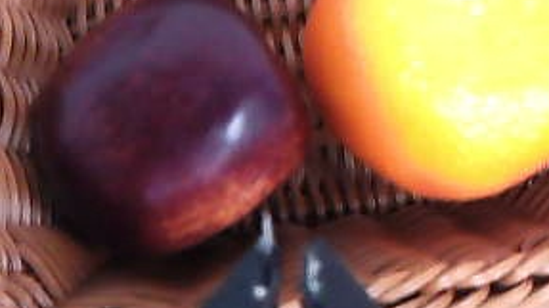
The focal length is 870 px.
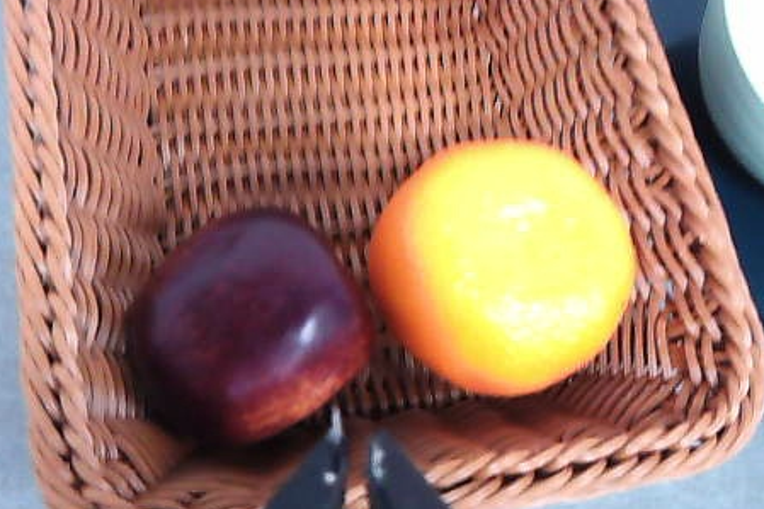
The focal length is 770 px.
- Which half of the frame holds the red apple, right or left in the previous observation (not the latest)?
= left
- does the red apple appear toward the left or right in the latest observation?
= left
